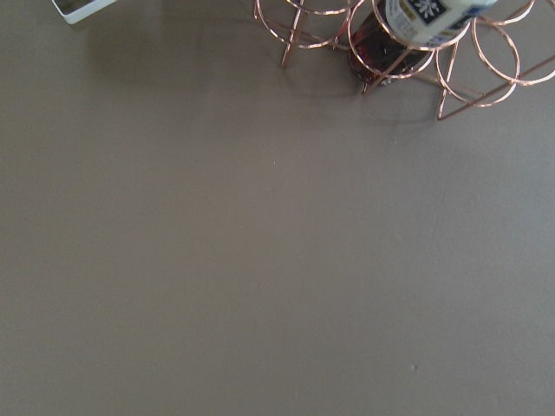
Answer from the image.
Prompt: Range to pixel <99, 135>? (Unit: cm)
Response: 39.1

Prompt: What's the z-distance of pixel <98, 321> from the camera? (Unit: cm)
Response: 37.7

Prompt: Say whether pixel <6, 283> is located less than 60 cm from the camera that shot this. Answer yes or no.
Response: yes

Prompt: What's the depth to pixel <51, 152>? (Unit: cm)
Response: 38.3

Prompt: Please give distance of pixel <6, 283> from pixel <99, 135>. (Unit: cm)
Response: 16.1

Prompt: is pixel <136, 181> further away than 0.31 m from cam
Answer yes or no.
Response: yes

